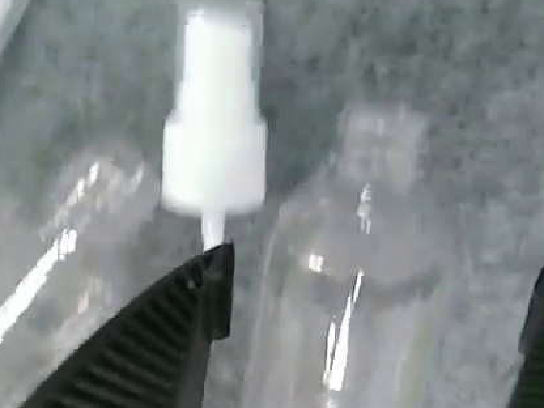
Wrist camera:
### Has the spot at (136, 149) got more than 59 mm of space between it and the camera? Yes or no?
Yes.

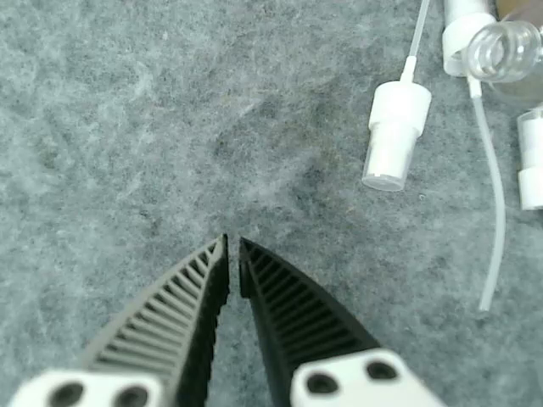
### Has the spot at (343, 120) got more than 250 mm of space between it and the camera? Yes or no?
No.

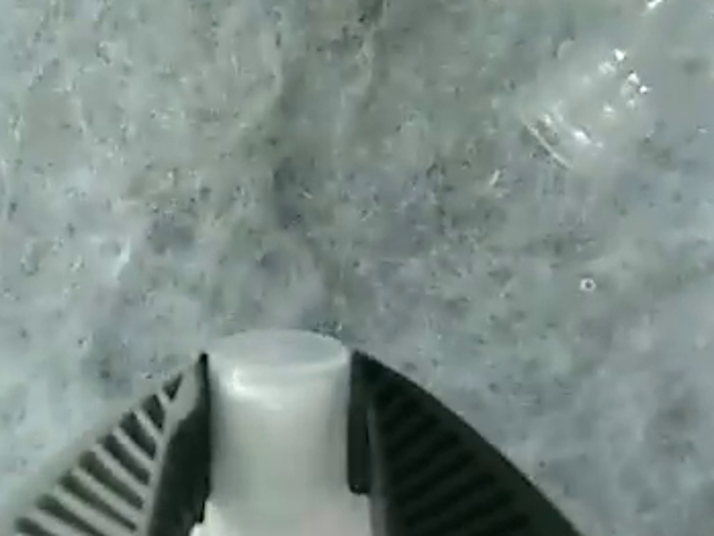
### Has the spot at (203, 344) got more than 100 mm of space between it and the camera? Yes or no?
Yes.

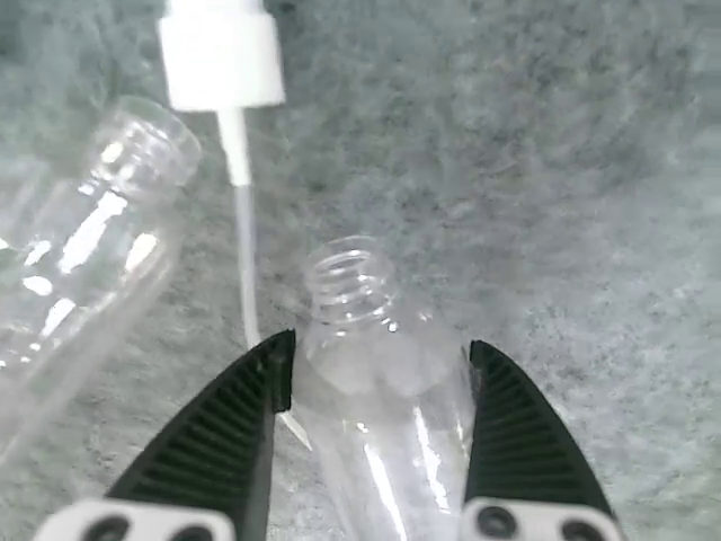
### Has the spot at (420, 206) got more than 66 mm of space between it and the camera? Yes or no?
Yes.

